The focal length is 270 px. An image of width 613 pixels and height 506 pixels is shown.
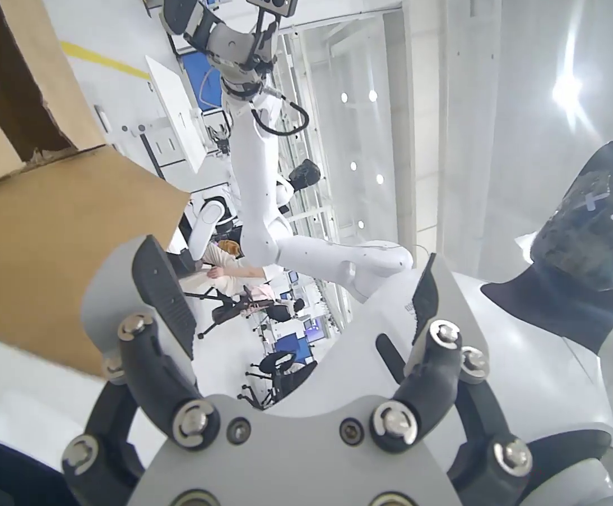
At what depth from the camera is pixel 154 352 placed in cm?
7.3

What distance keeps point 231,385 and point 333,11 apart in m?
5.82

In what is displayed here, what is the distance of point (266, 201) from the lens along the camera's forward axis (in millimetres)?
536

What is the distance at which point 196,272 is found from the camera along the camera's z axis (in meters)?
2.08

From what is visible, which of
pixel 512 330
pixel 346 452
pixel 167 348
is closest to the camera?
pixel 346 452

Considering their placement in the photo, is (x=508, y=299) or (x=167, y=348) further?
(x=508, y=299)

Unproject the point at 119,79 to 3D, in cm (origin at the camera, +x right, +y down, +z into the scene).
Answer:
(-179.7, -166.4, 235.2)

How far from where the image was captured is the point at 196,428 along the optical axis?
57 mm

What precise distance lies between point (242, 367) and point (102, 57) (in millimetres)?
3848

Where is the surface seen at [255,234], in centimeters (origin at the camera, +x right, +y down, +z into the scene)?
(-10.9, -3.9, 57.1)

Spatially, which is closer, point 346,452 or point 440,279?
point 346,452

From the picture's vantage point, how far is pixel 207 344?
2.76 meters

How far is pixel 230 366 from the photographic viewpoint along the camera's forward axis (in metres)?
3.29

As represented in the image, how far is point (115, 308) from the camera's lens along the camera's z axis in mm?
78

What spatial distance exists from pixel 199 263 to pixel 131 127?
1.11 meters

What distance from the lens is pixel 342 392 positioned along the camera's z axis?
0.34 metres

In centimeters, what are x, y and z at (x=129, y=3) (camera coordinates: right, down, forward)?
(-243.3, -341.9, 322.5)

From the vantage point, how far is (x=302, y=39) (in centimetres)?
532.2

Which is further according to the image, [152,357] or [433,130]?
[433,130]

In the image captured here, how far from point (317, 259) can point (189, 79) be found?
6333mm

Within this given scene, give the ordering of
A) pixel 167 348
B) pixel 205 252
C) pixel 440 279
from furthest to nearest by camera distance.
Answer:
pixel 205 252 → pixel 440 279 → pixel 167 348

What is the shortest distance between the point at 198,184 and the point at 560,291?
3.24 meters

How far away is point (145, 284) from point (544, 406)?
35.0 centimetres
